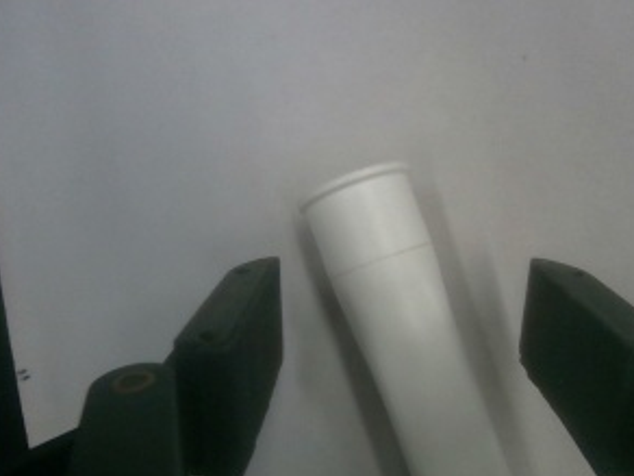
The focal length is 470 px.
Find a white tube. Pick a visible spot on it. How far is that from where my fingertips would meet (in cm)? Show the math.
Where the fingertips would meet: at (397, 286), depth ≈ 11.2 cm
White tube: at (361, 214), depth ≈ 9.5 cm
Forward = object depth - fingertip depth = 9.5 - 11.2 = -1.7 cm
Right of the fingertips ≈ -0.8 cm
Down from the fingertips ≈ -1.5 cm
Distance = √(forward² + right² + down²) = √((-1.7)² + (-0.8)² + (-1.5)²) = 2.4 cm
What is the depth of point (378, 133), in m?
0.123
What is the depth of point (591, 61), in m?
0.126
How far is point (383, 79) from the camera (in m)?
0.124
